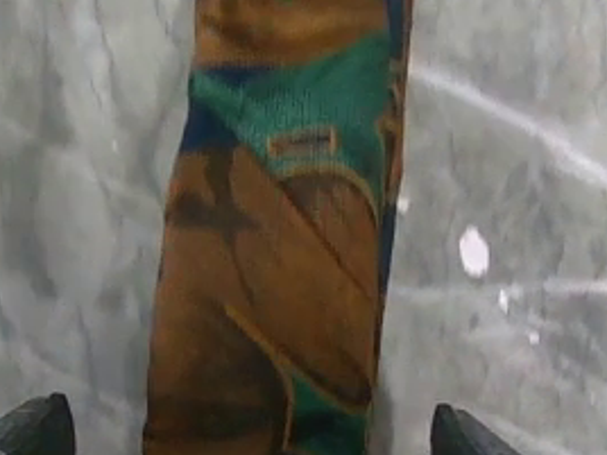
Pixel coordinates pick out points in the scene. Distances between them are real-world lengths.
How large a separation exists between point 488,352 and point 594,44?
0.060 m

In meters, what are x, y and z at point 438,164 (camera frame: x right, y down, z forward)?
(0.024, -0.011, 0.180)

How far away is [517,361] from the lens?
175 mm

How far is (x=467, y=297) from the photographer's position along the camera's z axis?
17.7 centimetres

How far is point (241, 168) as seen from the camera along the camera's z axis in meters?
0.155

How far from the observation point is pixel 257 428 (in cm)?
14.9

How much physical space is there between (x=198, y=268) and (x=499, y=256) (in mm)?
58

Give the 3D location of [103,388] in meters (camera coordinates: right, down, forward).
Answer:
(-0.036, 0.029, 0.172)

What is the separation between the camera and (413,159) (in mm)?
180

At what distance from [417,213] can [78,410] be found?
0.071m

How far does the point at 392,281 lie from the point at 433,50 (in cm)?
4.3

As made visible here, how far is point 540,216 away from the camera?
7.05 inches

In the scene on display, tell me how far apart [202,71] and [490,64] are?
0.055 meters

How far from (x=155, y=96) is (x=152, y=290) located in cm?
3.6

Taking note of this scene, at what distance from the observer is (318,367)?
0.492ft

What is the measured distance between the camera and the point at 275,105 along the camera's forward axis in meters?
0.159

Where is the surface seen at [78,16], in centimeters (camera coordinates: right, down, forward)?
(-4.2, -3.8, 18.3)

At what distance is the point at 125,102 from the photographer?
18.1 centimetres
